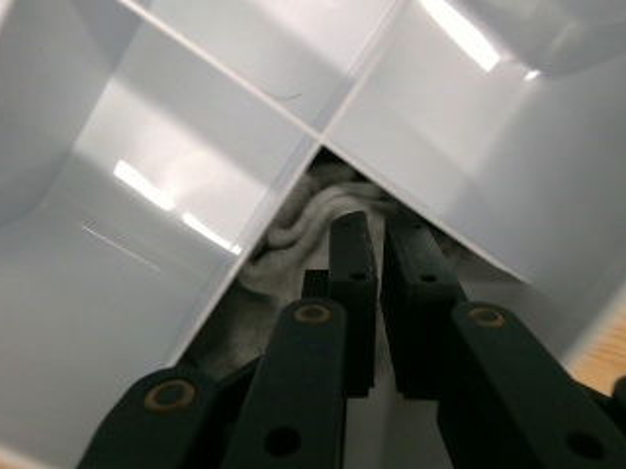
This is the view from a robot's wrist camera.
Based on this photo, what's the distance between point (454, 100) and point (562, 352)?
A. 9.1 centimetres
B. 12.9 centimetres
A.
Based on this photo, what's the distance between point (421, 127) and point (90, 184)?
A. 6.4 centimetres
B. 11.2 centimetres
B.
Based on this photo, what's the distance between point (278, 178) and point (222, 255)?
A. 3.4 centimetres
B. 2.0 centimetres
A.
Estimate the camera's range to point (90, 184).
A. 23.3 centimetres
B. 37.6 centimetres
C. 60.8 centimetres
D. 14.4 centimetres
D.
Which sits in front relative to the camera, point (454, 100) or point (562, 352)?
A. point (562, 352)
B. point (454, 100)
A.
How far does the camera sit from point (222, 255)?
A. 5.1 centimetres
B. 8.9 centimetres
C. 15.3 centimetres
D. 3.0 centimetres
C.
What distance is point (421, 127) from the camera at?
A. 64.7 centimetres
B. 138.3 centimetres
C. 30.3 centimetres
D. 14.2 centimetres
D.
From the camera's point of view, is point (38, 274) more than 28 centimetres away?
A. No
B. Yes
A.
